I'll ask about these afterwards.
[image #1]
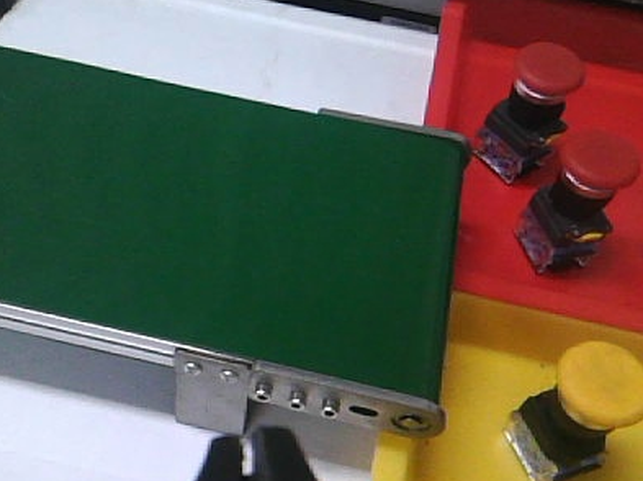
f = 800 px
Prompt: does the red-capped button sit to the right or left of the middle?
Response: Right.

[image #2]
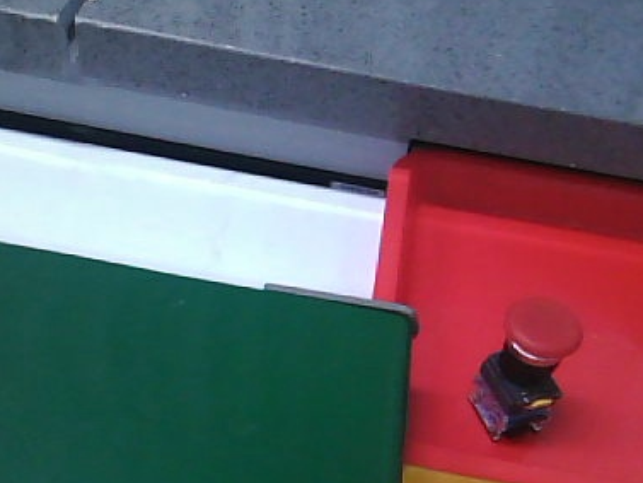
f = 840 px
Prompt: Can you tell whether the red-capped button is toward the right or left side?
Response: Right.

